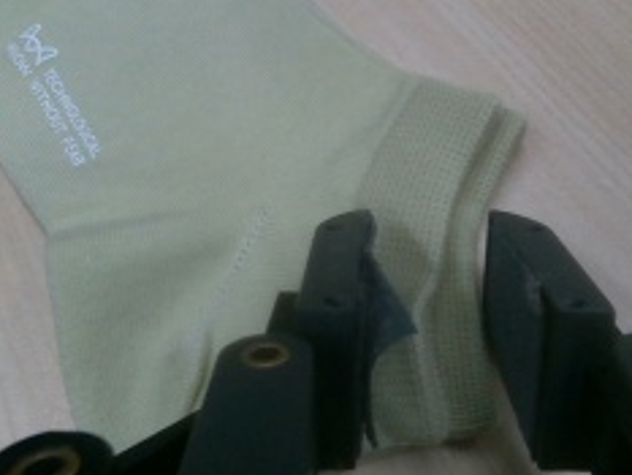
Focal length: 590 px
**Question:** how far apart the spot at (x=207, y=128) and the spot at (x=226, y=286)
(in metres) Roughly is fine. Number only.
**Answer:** 0.04

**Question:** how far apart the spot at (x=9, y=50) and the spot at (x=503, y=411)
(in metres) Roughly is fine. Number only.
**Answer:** 0.15

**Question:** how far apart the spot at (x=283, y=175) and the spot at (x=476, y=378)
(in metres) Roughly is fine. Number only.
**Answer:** 0.06

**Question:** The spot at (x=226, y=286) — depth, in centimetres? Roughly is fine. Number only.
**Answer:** 12

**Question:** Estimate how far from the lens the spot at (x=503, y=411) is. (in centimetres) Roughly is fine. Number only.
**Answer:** 9

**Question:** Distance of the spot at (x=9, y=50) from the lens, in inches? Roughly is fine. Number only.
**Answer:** 6

